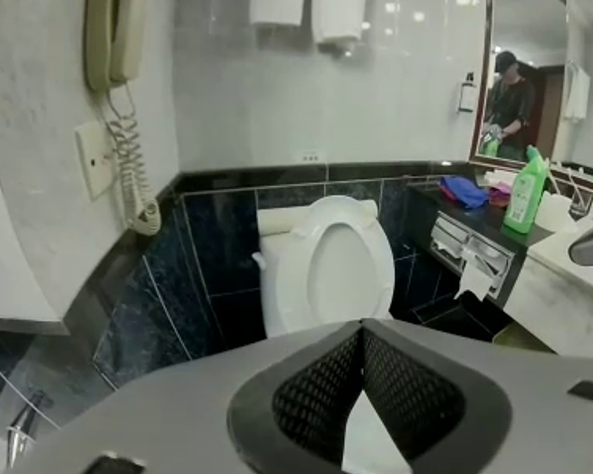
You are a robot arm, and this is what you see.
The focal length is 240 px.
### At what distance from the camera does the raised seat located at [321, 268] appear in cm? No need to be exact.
68 centimeters

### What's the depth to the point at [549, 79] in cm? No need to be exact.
53 centimeters

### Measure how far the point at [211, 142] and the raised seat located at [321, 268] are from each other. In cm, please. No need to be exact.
49 centimeters

